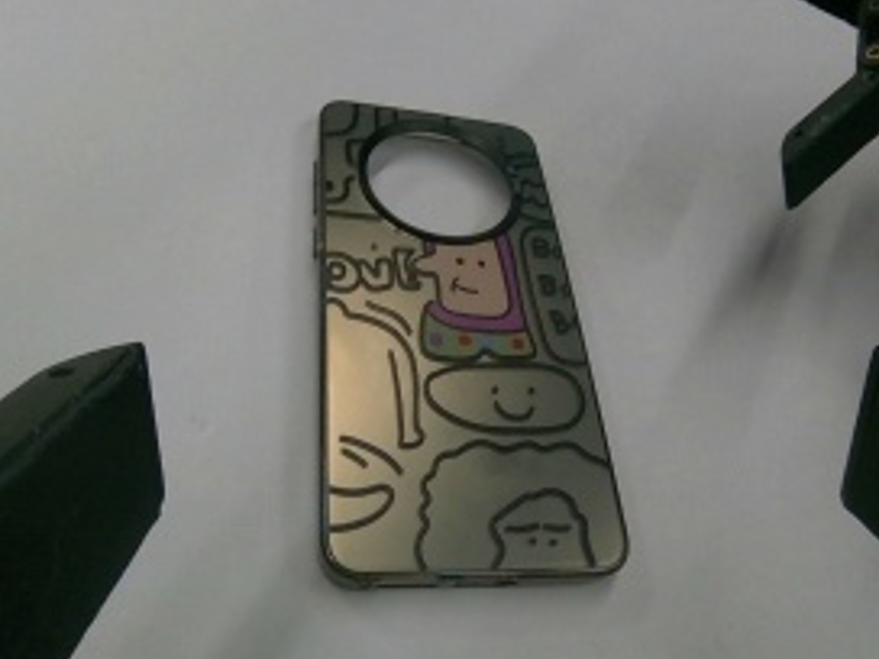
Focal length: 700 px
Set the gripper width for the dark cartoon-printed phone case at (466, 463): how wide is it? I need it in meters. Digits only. 0.077
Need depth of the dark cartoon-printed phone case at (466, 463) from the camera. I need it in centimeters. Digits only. 17.9
